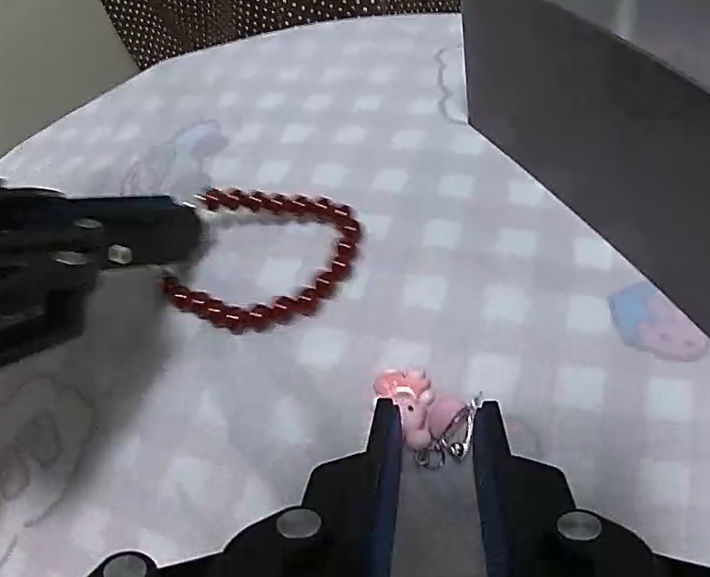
is the camera less than 10 centimeters away from the point at x=449, y=191
(Y/N) -> N
dist the point at x=197, y=401 to the point at x=204, y=202? -> 7.7 centimeters
Is the point at x=436, y=356 further away from the camera than the point at x=204, y=202? (Y/N) -> N
distance camera the point at x=388, y=161 -> 21.1 centimeters
is the point at x=113, y=540 nearer to camera compared to the point at x=83, y=51
(Y/N) -> Y
Estimate depth: the point at x=197, y=401. -> 16.0 centimeters
In the actual world, the point at x=388, y=161 is how far from the point at x=113, y=540? -> 16.1 centimeters
